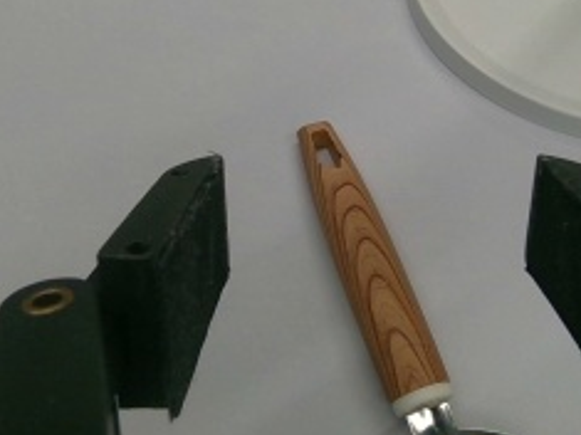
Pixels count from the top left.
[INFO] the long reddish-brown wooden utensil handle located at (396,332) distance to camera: 17.2 centimeters
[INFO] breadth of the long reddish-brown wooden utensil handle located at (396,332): 2.1 centimeters
